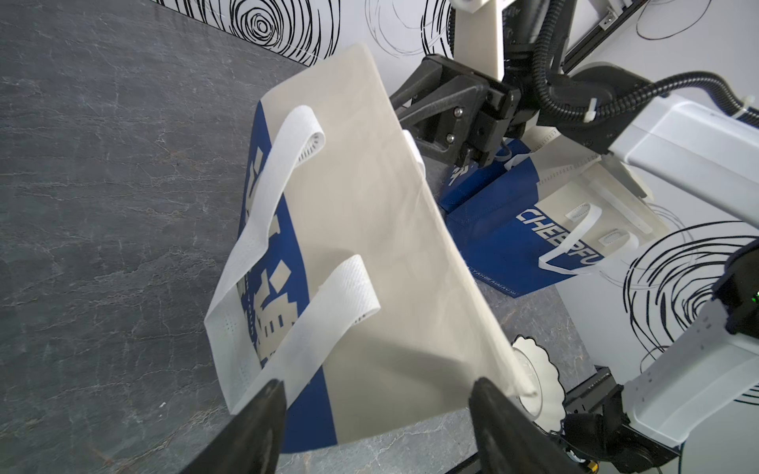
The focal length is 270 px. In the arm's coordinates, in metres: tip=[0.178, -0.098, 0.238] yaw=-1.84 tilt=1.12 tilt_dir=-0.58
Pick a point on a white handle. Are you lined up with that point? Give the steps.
White handle: pixel (344, 301)
Spot straight below the gripper: (252, 408)
Offset right in the picture ≈ -0.014 m (measured in the arm's xy plane; from this camera angle, the point appears right of the landing spot)
Offset up in the picture ≈ 0.028 m
Picture right, in the arm's axes = (cos(yaw), sin(yaw)) = (cos(-1.84), sin(-1.84)) = (-0.266, -0.964)
Picture up, in the arm's axes = (-sin(yaw), cos(yaw)) = (0.964, -0.266)
Move = offset right * picture right + offset up * picture up = -0.014 * (-0.266, -0.964) + 0.028 * (0.964, -0.266) = (0.031, 0.006) m
Goal = tip + move = (0.178, -0.098) + (0.031, 0.006) = (0.209, -0.092) m
Distance to move = sqrt(0.031^2 + 0.006^2) = 0.032 m
Lined up (within 0.02 m)? 0.032 >= 0.02, so no
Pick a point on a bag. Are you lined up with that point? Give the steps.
Bag: pixel (359, 251)
Spot straight below the gripper: (252, 408)
Offset right in the picture ≈ -0.008 m (measured in the arm's xy plane; from this camera angle, the point appears right of the landing spot)
Offset up in the picture ≈ 0.052 m
Picture right, in the arm's axes = (cos(yaw), sin(yaw)) = (cos(-1.84), sin(-1.84)) = (-0.266, -0.964)
Picture up, in the arm's axes = (-sin(yaw), cos(yaw)) = (0.964, -0.266)
Move = offset right * picture right + offset up * picture up = -0.008 * (-0.266, -0.964) + 0.052 * (0.964, -0.266) = (0.052, -0.006) m
Goal = tip + move = (0.178, -0.098) + (0.052, -0.006) = (0.230, -0.104) m
Distance to move = sqrt(0.052^2 + (-0.006)^2) = 0.052 m
Lined up (within 0.02 m)? 0.052 >= 0.02, so no
